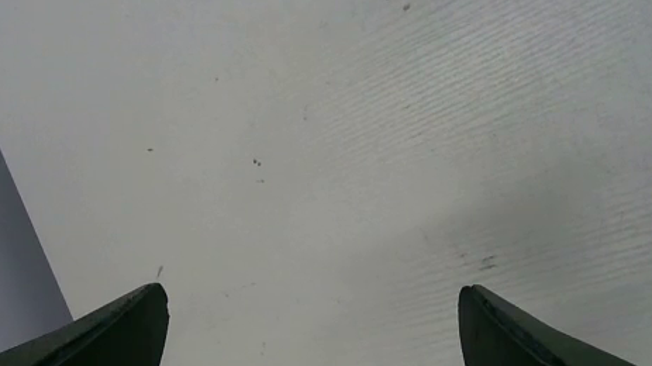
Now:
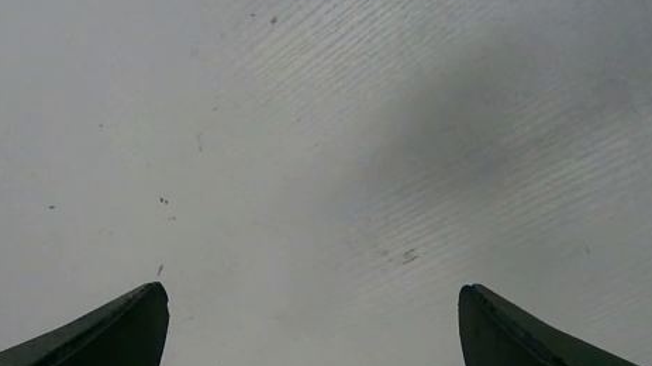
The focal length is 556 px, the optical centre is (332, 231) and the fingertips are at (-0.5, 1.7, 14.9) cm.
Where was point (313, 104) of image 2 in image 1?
[426, 93]
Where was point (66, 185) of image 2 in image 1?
[171, 131]
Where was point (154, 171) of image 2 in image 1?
[256, 132]
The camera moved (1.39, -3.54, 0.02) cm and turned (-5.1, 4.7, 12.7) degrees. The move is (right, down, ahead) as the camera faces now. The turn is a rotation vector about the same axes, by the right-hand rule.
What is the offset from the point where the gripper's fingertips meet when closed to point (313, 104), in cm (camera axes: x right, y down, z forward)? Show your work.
In image 1: (426, 93)
Lens distortion: small
Without the rotation = (426, 93) rotated by (5.1, -4.7, -12.7) degrees = (343, 28)
Parallax in y = 28 - 104 = -76 px
Pixels from centre = 28 - 231 = -203 px
Depth = (focal length · move down - pixels from centre · move ahead) / parallax = (556 · (-3.54) - (-203) · 0.02) / (-76) = (-1968.24 - (-4.06)) / (-76) = -1964.18 / (-76) = 25.8 cm
Right of the camera = (x - centre x) · depth / focal length = (313 - 332) · 25.8 / 556 = -0.9 cm
Down from the camera = (y - centre y) · depth / focal length = (104 - 231) · 25.8 / 556 = -5.9 cm
Offset = (right, down, depth) - fingertips = (-0.9, -5.9, 25.8) - (-0.5, 1.7, 14.9) = (-0.4, -7.6, 10.9) cm
Between the fingers? no
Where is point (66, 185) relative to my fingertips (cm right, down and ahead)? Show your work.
In image 1: (171, 131)
Lens distortion: small
Without the rotation = (171, 131) rotated by (5.1, -4.7, -12.7) degrees = (92, 121)
Parallax in y = 121 - 185 = -64 px
Pixels from centre = 121 - 231 = -110 px
Depth = (focal length · move down - pixels from centre · move ahead) / parallax = (556 · (-3.54) - (-110) · 0.02) / (-64) = (-1968.24 - (-2.2)) / (-64) = -1966.04 / (-64) = 30.7 cm
Right of the camera = (x - centre x) · depth / focal length = (66 - 332) · 30.7 / 556 = -14.7 cm
Down from the camera = (y - centre y) · depth / focal length = (185 - 231) · 30.7 / 556 = -2.5 cm
Offset = (right, down, depth) - fingertips = (-14.7, -2.5, 30.7) - (-0.5, 1.7, 14.9) = (-14.2, -4.2, 15.8) cm
Between the fingers? no
